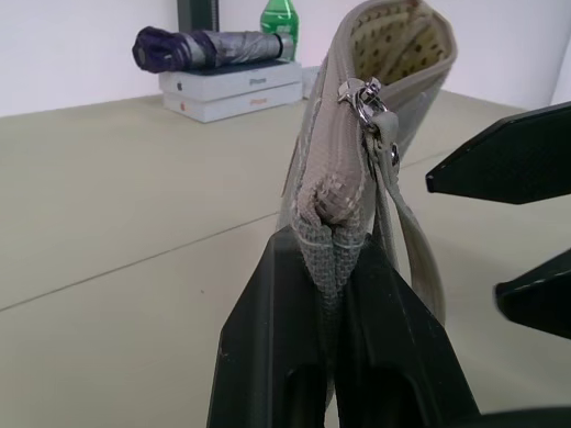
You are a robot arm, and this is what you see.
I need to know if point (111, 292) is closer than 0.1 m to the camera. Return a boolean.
False
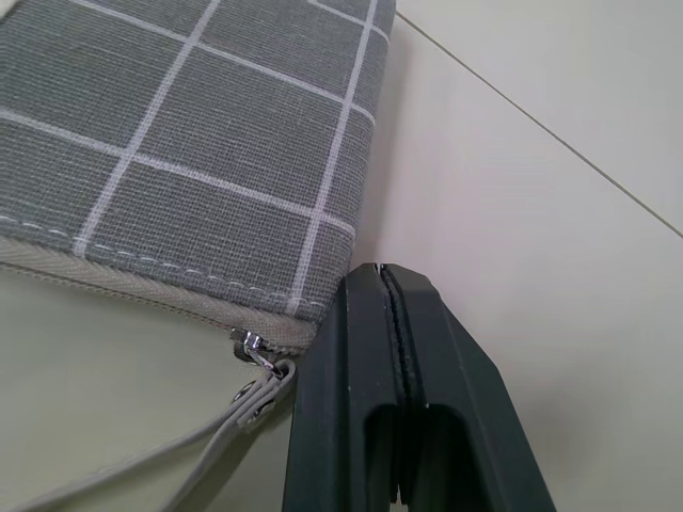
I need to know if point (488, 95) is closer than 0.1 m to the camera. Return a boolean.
False
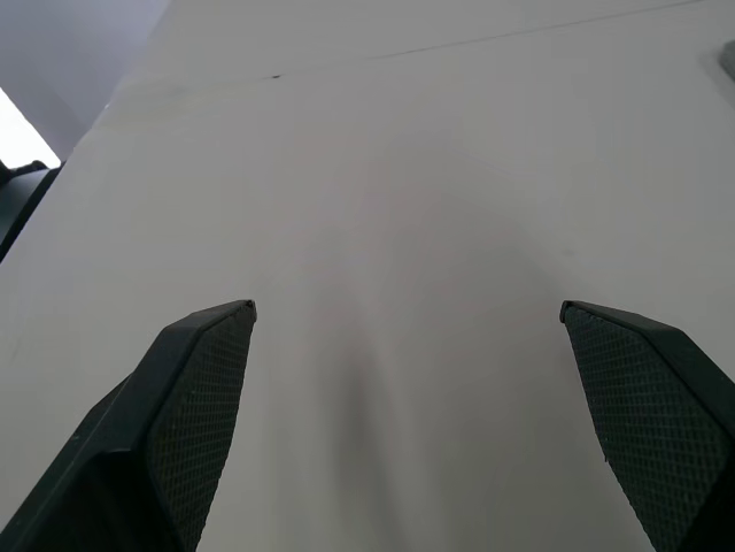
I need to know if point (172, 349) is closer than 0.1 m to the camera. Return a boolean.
True
